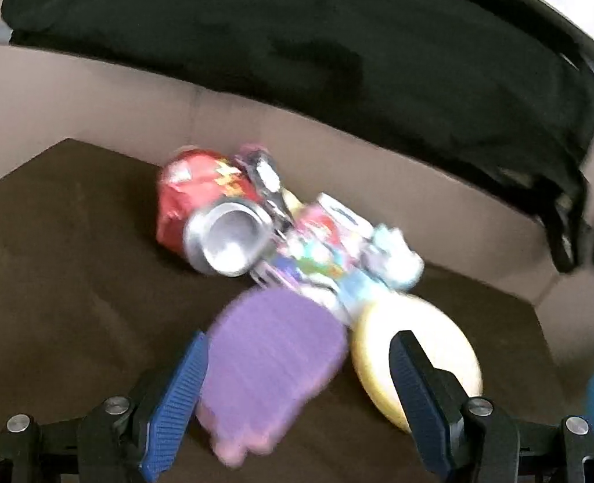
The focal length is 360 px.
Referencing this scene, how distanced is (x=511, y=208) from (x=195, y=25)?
1.123 ft

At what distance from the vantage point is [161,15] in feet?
0.84

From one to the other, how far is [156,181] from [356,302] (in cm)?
22.3

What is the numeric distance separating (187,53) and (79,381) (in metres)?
0.27

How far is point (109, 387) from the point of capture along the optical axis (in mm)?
165

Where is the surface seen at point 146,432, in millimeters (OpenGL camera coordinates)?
(-33, -42, -65)

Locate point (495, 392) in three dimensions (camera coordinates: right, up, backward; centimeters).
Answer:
(16.0, -12.2, -23.8)

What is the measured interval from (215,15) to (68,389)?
0.29m

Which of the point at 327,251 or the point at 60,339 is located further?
the point at 327,251

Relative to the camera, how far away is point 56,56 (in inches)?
12.05

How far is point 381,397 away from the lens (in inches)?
7.65

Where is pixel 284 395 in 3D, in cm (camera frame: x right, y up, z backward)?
(-0.6, -7.7, -16.7)

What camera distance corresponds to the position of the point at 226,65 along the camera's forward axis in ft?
0.90

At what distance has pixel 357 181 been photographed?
0.33 metres

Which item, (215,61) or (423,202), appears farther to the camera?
(423,202)

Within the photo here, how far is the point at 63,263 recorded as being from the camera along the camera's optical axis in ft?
0.71

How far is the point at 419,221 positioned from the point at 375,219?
1.74 inches

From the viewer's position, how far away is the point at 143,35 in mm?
268

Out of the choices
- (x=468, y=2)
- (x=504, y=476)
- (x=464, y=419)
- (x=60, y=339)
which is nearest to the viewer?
(x=504, y=476)

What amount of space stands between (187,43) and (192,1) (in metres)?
0.04

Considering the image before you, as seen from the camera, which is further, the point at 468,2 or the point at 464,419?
the point at 468,2

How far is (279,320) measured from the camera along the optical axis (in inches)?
8.01

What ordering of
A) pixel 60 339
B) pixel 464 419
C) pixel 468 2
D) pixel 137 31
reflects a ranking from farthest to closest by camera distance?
pixel 137 31, pixel 468 2, pixel 60 339, pixel 464 419
